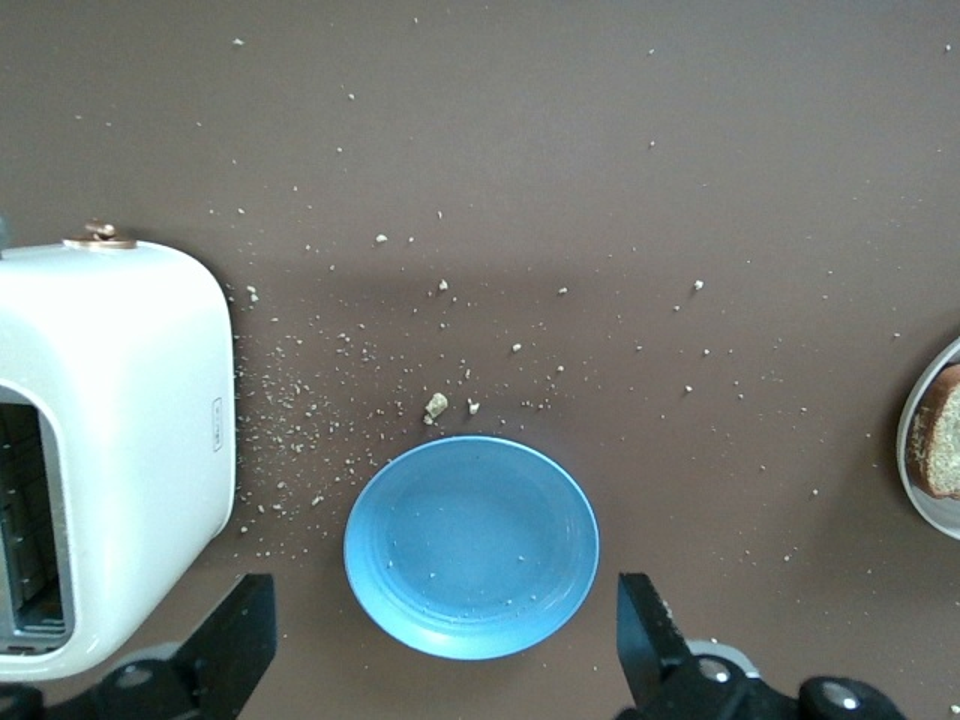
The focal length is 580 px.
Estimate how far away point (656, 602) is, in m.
0.129
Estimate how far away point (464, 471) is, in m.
0.446
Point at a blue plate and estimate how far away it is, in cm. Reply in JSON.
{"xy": [473, 548], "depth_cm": 47.1}
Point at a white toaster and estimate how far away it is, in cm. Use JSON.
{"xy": [107, 434], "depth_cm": 28.1}
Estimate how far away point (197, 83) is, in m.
0.378
